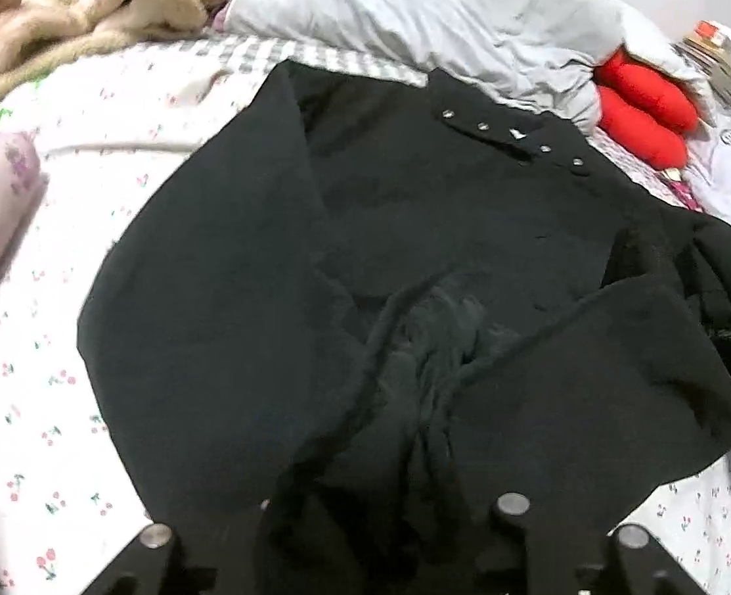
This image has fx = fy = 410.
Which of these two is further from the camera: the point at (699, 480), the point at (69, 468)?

the point at (699, 480)

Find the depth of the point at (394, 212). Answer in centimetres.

30.6 centimeters

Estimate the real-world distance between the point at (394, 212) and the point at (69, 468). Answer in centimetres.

27.6 centimeters

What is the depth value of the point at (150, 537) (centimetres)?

6.5 centimeters

